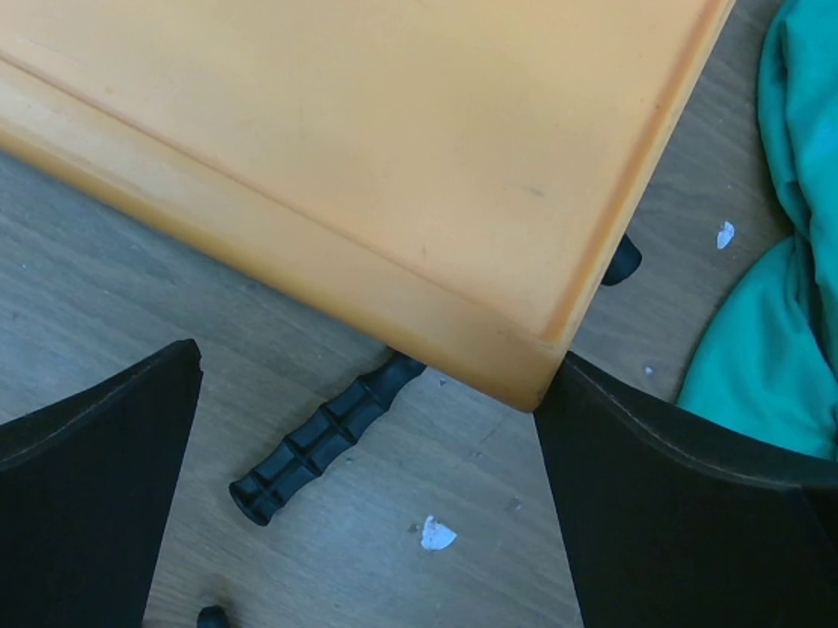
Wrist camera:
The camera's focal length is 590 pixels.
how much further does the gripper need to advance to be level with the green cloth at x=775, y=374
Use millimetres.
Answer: 59
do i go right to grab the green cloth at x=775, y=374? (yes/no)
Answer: Yes
